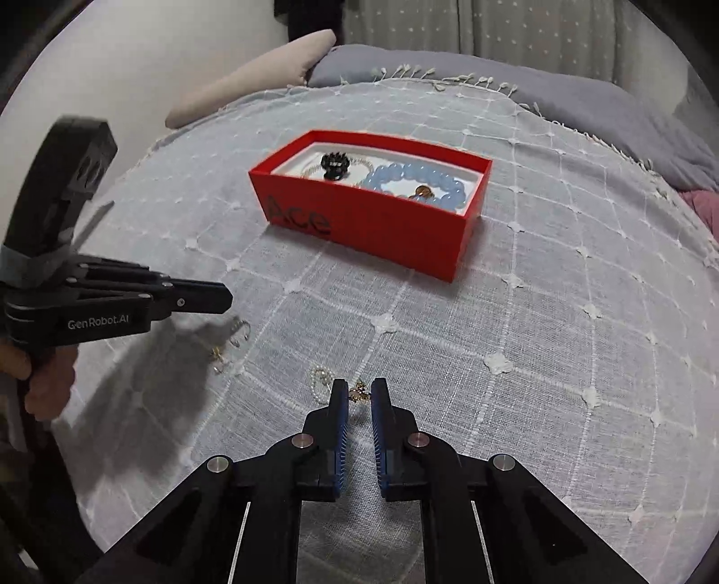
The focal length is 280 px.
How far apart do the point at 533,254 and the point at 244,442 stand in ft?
0.813

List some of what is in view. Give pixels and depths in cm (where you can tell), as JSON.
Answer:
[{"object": "beige pillow", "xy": [251, 76]}, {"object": "gold charm", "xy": [358, 393], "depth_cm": 15.0}, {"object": "hook earring", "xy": [235, 328], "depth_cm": 18.3}]

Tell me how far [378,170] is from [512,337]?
15.7cm

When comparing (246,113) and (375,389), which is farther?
(246,113)

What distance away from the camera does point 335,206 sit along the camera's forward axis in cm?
18.2

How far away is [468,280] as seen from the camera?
184 mm

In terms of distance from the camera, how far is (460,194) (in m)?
0.171

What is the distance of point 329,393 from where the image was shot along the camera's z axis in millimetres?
151

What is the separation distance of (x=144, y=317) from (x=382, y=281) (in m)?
0.148

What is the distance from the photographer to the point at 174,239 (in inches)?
10.16

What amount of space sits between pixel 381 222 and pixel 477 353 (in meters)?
0.102

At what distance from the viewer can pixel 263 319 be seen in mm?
184

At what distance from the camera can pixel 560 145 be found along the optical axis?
0.313 metres

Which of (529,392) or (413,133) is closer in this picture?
(529,392)

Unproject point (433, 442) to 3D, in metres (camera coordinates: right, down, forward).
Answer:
(0.023, 0.040, 0.078)

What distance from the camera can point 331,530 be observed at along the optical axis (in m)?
0.108

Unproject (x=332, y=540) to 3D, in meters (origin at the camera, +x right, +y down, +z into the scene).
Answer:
(-0.014, 0.112, 0.105)

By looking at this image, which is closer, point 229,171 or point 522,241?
point 522,241
